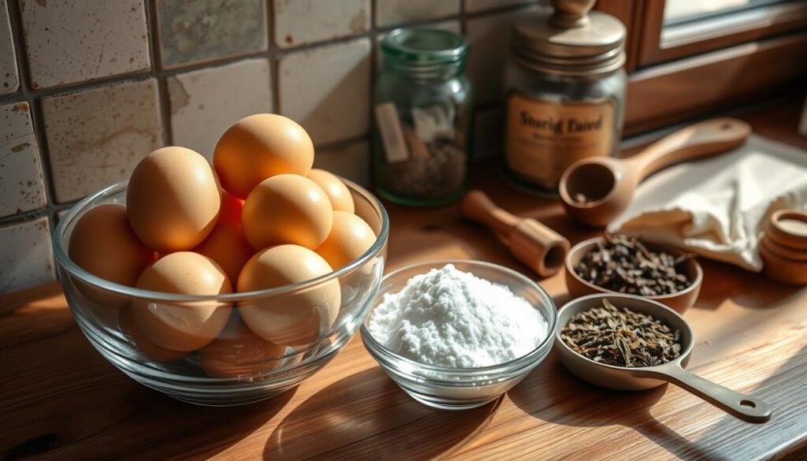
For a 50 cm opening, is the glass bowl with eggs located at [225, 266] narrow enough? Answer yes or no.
Yes.
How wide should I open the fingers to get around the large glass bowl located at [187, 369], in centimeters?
17.9
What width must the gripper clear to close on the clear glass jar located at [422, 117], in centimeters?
8.2
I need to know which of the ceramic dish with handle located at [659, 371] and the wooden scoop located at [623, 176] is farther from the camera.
wooden scoop
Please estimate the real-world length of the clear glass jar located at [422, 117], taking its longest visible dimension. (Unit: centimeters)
14.6
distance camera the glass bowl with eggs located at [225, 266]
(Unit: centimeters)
84.4
